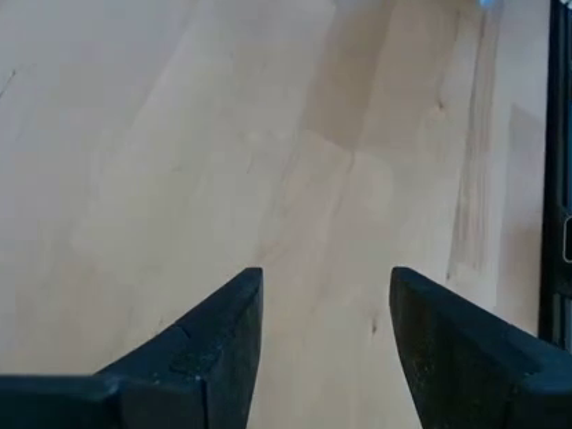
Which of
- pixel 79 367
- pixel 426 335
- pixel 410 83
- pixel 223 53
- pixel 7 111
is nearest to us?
pixel 426 335

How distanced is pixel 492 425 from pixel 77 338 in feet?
0.67

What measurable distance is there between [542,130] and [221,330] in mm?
448

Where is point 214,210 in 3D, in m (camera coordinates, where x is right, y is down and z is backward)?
(-0.042, -0.003, -0.265)

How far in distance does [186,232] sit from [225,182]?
0.04 m

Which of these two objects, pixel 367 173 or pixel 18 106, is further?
pixel 367 173

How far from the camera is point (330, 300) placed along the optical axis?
10.97 inches

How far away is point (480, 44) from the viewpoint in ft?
1.40

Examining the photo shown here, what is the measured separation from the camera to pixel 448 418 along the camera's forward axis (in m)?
0.08

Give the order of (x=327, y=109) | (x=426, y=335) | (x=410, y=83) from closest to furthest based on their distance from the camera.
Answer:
(x=426, y=335) → (x=327, y=109) → (x=410, y=83)

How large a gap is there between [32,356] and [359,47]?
1.005 ft

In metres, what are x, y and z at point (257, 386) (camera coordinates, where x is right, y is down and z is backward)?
(-0.016, 0.094, -0.245)

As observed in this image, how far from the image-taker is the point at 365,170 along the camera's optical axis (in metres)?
0.32

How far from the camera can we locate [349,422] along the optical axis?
26.0 cm

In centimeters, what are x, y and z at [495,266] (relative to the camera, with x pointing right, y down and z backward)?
(16.2, 4.0, -34.5)

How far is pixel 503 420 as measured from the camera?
0.06 metres

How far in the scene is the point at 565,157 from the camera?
0.42 meters

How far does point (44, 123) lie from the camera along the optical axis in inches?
9.45

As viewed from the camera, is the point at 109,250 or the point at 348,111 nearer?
the point at 109,250

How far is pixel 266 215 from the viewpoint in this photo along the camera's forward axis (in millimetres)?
278

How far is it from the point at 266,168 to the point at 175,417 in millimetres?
245

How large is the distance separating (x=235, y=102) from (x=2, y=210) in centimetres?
14.9

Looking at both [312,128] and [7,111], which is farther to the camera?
[312,128]
